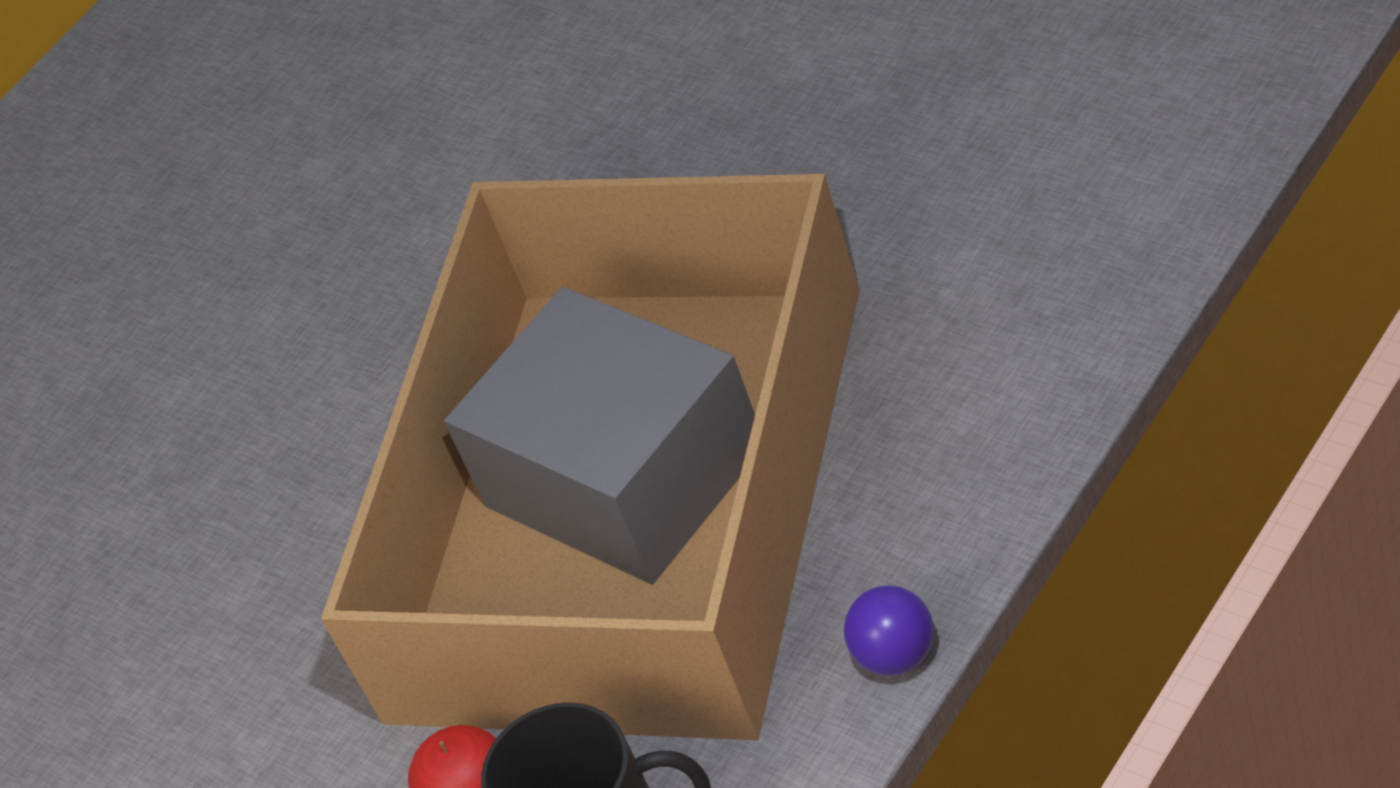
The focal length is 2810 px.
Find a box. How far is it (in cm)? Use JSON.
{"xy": [606, 433], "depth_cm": 184.4}
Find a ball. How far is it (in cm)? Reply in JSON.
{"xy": [888, 630], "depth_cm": 174.6}
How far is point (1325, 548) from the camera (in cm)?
145.5
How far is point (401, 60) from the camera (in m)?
2.301
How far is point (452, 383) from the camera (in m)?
1.952
